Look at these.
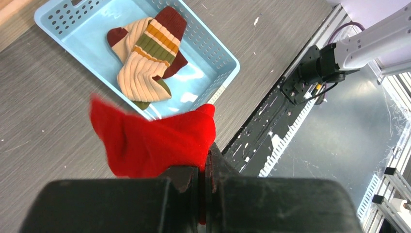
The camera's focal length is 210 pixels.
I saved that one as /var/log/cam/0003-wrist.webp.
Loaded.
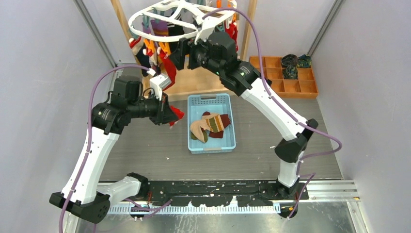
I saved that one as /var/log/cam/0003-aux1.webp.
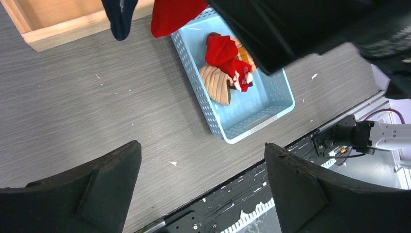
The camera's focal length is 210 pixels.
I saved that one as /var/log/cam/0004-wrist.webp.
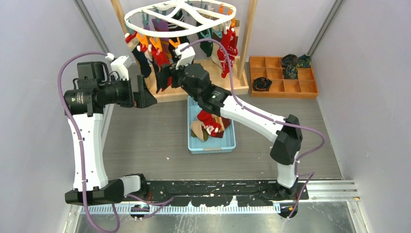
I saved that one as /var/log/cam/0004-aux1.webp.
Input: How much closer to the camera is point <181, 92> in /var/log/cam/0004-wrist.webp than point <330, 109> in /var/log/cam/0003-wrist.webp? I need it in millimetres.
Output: 146mm
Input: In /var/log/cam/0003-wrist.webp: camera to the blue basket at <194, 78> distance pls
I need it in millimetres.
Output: 474mm
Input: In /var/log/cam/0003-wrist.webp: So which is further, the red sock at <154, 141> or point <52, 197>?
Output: the red sock at <154, 141>
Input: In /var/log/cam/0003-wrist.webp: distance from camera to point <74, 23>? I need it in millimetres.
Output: 381mm
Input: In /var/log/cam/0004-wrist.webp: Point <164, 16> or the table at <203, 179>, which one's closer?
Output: point <164, 16>
